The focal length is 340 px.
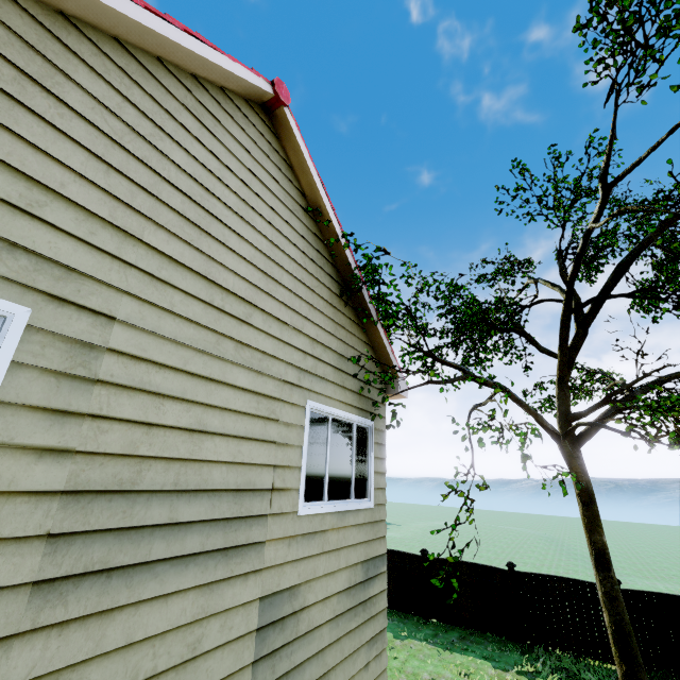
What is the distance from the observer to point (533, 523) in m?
45.5

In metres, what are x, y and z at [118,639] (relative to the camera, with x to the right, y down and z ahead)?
(-1.54, 2.08, 2.36)

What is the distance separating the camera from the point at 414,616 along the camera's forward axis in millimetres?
11930

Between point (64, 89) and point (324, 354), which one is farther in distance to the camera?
point (324, 354)

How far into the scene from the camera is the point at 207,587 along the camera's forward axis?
9.78ft

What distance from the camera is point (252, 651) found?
10.6 ft

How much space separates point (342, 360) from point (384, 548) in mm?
3236

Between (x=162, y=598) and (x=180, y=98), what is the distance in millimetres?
4665

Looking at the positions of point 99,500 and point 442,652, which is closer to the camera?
point 99,500

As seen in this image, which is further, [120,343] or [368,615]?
[368,615]

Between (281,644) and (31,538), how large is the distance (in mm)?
2756

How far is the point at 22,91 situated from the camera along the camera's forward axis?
94.6 inches

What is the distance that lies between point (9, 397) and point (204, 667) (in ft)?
8.70

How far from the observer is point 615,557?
83.5 ft

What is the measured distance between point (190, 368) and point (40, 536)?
150cm

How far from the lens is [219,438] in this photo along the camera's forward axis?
333 cm

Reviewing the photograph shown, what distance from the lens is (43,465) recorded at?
85.7 inches

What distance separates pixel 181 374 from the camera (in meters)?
3.10

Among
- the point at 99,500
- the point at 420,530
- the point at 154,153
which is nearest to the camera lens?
the point at 99,500

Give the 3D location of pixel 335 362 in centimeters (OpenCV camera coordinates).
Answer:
(-8, 36, 535)

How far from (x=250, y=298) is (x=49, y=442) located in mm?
2271

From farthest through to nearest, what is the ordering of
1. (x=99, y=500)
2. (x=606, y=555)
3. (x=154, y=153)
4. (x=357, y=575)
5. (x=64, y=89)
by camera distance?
(x=606, y=555) > (x=357, y=575) > (x=154, y=153) > (x=64, y=89) > (x=99, y=500)

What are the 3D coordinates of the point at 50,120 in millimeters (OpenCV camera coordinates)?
(-2142, -1623, 2516)
